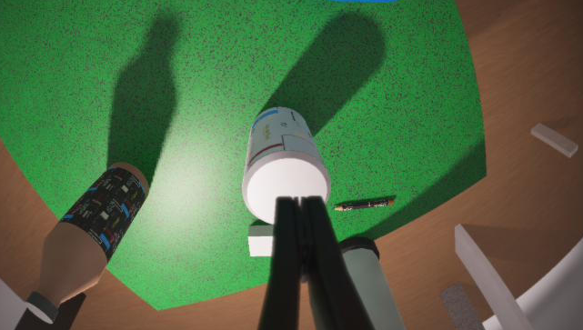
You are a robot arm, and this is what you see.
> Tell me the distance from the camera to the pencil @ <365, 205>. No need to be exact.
34 cm
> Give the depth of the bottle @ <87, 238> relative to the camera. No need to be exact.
18 cm
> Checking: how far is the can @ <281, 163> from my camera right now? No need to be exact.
17 cm
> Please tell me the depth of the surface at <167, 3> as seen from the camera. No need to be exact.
21 cm
